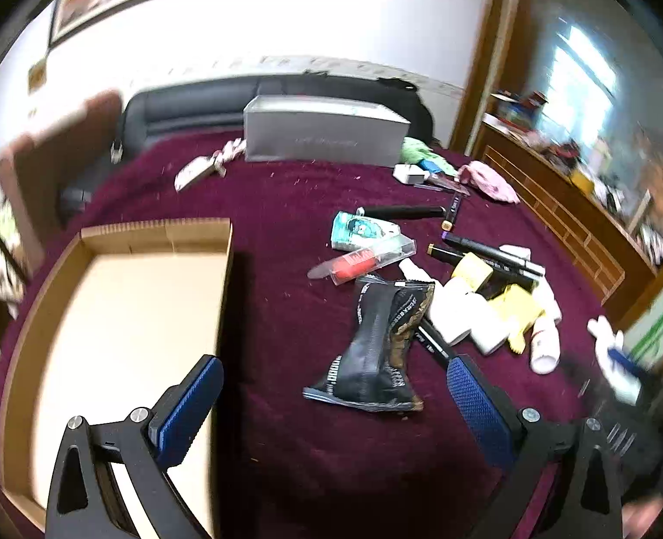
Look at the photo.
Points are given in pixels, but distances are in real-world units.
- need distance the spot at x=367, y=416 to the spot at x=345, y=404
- about 1.0 inches
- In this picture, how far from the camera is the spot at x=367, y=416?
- about 6.5 inches
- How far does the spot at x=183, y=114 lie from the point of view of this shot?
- about 42.5 inches
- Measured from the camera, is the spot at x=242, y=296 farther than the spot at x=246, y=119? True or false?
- false
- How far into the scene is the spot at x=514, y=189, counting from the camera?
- about 38.3 inches
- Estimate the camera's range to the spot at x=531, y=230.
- about 16.4 inches
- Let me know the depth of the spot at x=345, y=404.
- about 6.1 inches
